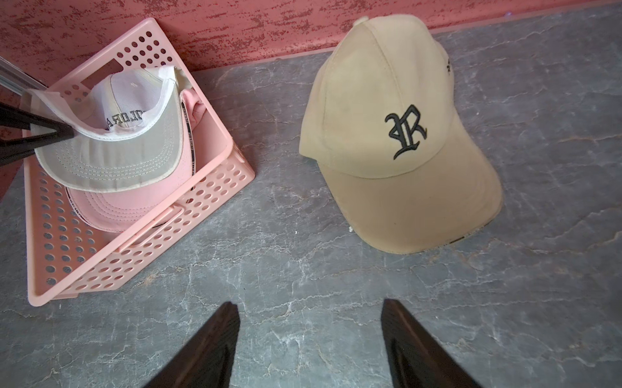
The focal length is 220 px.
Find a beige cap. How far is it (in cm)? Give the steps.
Location: (370, 83)
Edge pixels: (345, 36), (434, 247)
Apparent size = √((434 − 345)² + (247 − 36)²) = 229 px
True size ≈ 21.1 cm
Depth = focal length × true size ÷ apparent size = 220 × 21.1 ÷ 229 = 20.3 cm
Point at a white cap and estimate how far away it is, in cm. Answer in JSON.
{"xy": [118, 158], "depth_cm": 31.5}
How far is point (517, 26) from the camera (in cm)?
30.2
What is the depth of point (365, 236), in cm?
24.1
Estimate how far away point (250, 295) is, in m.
0.255
